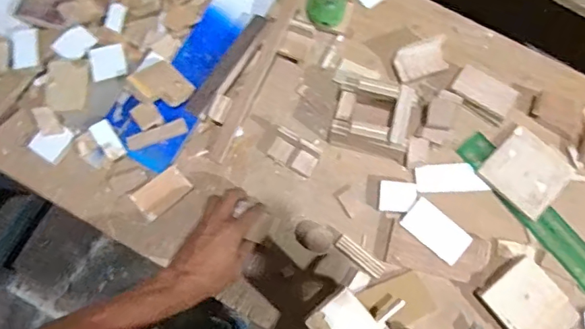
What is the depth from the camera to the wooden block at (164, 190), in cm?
62.7
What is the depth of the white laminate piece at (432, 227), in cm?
60.7
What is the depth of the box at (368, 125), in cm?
61.8
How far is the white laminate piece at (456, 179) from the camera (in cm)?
64.0
